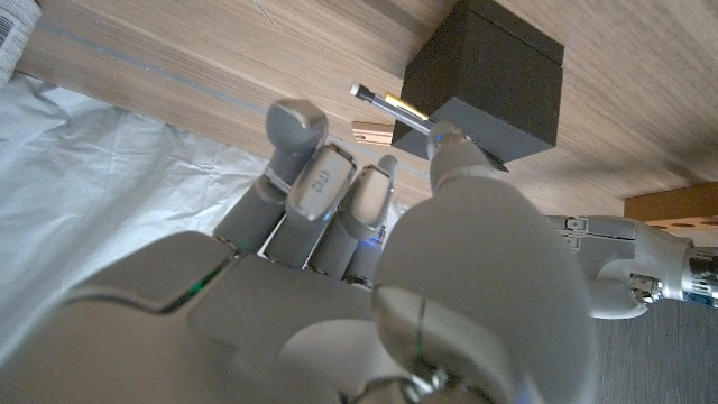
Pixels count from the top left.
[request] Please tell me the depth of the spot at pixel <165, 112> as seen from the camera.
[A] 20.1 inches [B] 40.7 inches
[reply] A
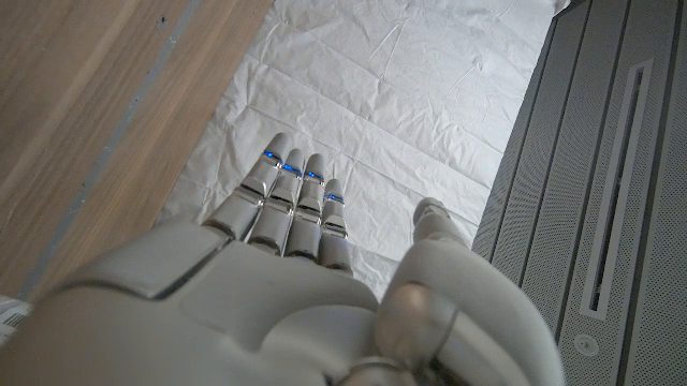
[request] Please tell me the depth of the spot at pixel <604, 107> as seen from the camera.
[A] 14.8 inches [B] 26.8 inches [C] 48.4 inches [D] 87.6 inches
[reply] C
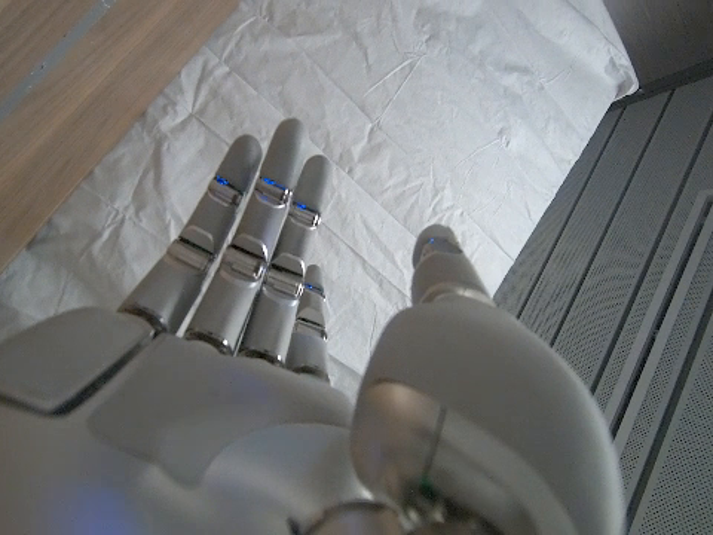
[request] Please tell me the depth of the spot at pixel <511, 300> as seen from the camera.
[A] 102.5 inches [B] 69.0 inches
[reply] B
